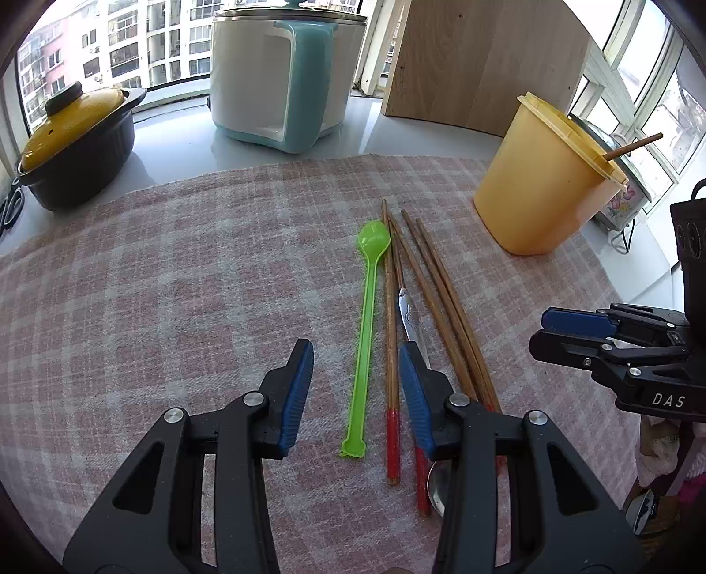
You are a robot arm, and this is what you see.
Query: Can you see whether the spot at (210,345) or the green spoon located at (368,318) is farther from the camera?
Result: the green spoon located at (368,318)
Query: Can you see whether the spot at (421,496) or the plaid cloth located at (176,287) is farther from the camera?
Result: the plaid cloth located at (176,287)
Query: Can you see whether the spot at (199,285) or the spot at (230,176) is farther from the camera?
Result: the spot at (230,176)
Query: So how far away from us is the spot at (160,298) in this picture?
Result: 14.7 cm
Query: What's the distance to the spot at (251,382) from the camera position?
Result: 13.8 cm
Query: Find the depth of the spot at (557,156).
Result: 15.3 cm
